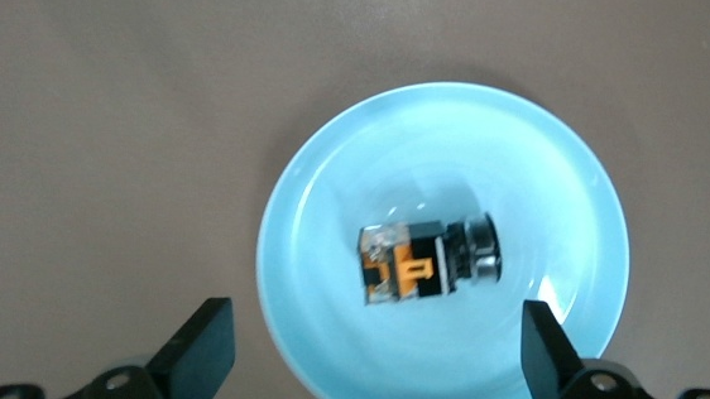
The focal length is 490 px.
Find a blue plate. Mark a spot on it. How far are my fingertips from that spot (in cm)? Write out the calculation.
Where the fingertips would meet: pixel (377, 326), depth ≈ 16.4 cm
Blue plate: pixel (427, 152), depth ≈ 25.6 cm
Forward = object depth - fingertip depth = 25.6 - 16.4 = 9.2 cm
Right of the fingertips ≈ 2.0 cm
Down from the fingertips ≈ -5.7 cm
Distance = √(forward² + right² + down²) = √(9.2² + 2.0² + (-5.7)²) = 11.0 cm
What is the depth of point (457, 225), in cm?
24.6
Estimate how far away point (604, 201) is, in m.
0.249
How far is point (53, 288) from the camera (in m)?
0.265
